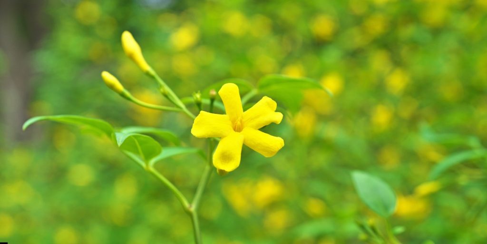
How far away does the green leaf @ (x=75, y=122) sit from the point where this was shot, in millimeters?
241
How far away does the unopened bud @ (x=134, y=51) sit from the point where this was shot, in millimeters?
270
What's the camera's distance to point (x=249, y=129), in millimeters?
225
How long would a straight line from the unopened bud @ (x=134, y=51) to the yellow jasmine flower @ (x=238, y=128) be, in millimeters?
65
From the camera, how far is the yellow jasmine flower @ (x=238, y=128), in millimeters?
225
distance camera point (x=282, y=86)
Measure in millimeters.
264
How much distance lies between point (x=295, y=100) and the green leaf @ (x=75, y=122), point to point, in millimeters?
80
